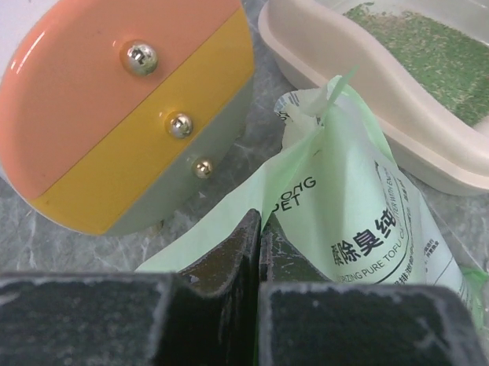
Input: How far left or right of the fingertips is the green printed litter bag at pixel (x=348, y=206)?
Output: 38mm right
Input: How much approach distance remains between the fingertips and the green printed litter bag?
Output: 6mm
